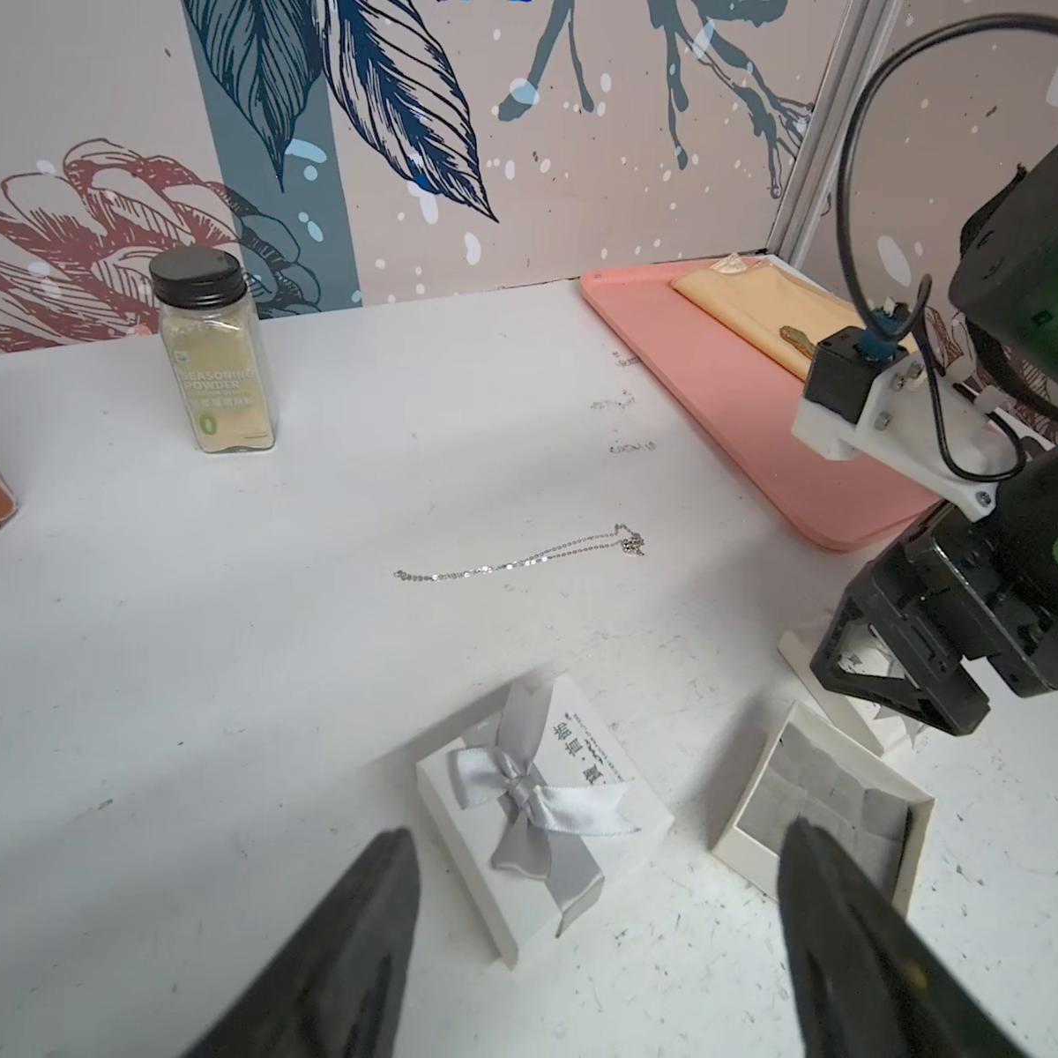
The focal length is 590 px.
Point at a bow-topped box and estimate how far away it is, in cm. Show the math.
Pixel: (544, 806)
Edges: (459, 868), (622, 749)
Span in the image = √((622 − 459)² + (868 − 749)²) = 202 px
Physical span ≈ 7.5 cm
Depth = focal length × physical span / span in the image = 590 × 7.5 / 202 = 21.9 cm
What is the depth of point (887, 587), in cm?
23.2
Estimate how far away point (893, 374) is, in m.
0.256
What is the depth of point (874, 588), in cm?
23.2
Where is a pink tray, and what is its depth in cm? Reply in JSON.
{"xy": [733, 383], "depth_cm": 53.2}
